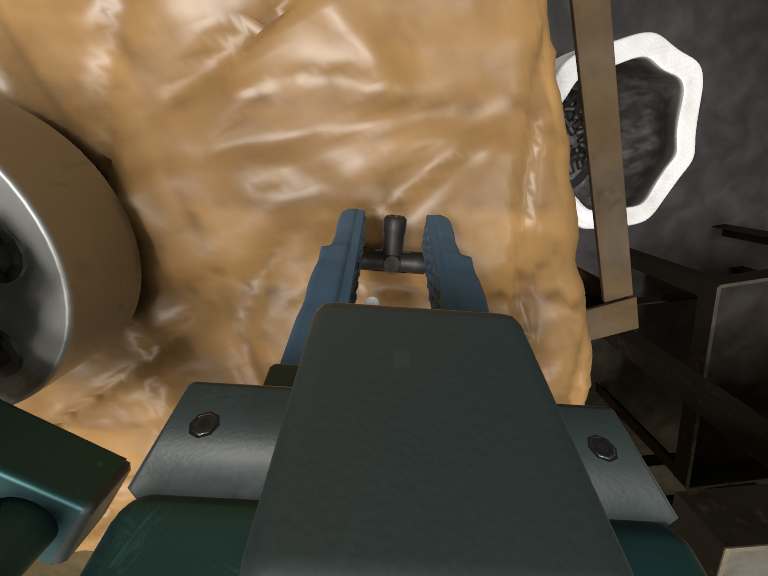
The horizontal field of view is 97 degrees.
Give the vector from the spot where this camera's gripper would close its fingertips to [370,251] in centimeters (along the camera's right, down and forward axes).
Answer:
(-1.2, 1.0, 0.9)

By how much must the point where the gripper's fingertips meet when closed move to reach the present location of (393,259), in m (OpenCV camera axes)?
(0.000, 0.015, 0.008)

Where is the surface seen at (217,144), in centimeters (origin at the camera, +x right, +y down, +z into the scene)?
(-8.4, -7.2, 17.2)

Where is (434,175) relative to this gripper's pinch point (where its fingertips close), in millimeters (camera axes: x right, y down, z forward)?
(20, -27, 6)

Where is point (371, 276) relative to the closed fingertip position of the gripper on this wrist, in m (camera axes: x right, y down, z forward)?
(-0.012, 0.023, 0.026)

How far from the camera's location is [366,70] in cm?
15.4

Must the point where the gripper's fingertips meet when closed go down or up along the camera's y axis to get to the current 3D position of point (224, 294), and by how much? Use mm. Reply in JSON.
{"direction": "down", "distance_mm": 33}

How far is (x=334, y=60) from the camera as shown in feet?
0.51

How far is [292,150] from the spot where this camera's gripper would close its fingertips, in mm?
64

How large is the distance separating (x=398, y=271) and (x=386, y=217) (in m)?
0.03

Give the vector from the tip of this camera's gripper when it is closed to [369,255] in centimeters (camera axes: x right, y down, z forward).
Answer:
(-1.2, 1.3, 0.8)

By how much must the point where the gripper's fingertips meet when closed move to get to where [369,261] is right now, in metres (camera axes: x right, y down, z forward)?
(-0.012, 0.016, 0.008)

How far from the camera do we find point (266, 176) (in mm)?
171

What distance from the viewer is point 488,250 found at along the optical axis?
0.18 metres

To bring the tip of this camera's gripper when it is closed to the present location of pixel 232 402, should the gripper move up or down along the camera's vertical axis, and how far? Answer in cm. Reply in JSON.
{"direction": "down", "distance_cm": 4.9}

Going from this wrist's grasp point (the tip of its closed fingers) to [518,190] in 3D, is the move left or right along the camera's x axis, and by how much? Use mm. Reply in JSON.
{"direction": "right", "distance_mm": 62}

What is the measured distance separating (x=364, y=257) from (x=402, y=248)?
20mm

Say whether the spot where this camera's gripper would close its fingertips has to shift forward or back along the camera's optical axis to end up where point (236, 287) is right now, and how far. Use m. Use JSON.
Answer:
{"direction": "forward", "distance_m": 0.029}

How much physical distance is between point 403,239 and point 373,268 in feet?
0.07

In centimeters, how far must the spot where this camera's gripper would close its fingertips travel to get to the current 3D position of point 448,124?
5.7
